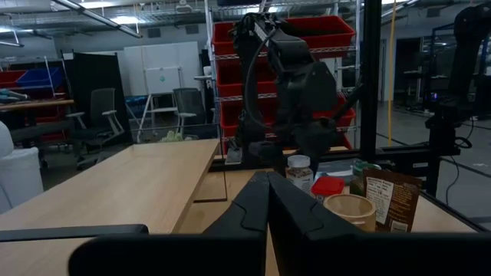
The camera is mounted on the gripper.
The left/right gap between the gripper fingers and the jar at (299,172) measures 9 cm right.
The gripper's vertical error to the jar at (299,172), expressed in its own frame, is 16 cm down.
